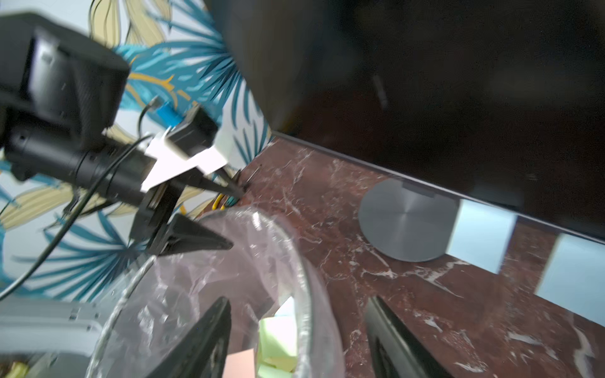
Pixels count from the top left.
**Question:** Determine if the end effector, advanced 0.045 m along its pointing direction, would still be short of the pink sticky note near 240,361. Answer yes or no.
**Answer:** yes

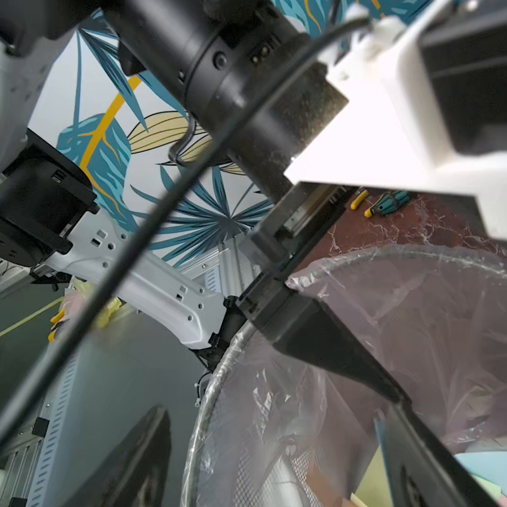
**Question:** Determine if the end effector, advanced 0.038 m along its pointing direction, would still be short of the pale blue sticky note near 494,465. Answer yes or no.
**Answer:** yes

